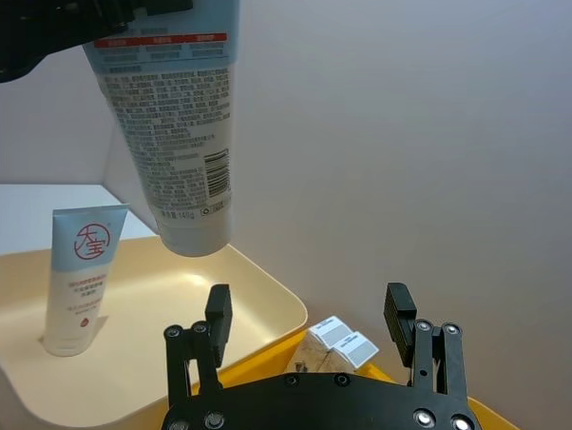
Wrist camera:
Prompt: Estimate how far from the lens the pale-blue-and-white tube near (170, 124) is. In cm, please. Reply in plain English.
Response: Measured from the camera, the pale-blue-and-white tube near (170, 124) is 17.0 cm away.

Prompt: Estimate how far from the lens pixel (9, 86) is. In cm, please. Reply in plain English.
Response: Measured from the camera, pixel (9, 86) is 63.1 cm away.

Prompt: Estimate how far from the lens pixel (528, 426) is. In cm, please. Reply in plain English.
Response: Measured from the camera, pixel (528, 426) is 37.4 cm away.

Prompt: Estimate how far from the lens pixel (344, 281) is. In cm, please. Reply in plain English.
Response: Measured from the camera, pixel (344, 281) is 49.2 cm away.

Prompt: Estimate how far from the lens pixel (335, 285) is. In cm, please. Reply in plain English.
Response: Measured from the camera, pixel (335, 285) is 50.1 cm away.

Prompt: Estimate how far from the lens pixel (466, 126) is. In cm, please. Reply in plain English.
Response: Measured from the camera, pixel (466, 126) is 39.4 cm away.

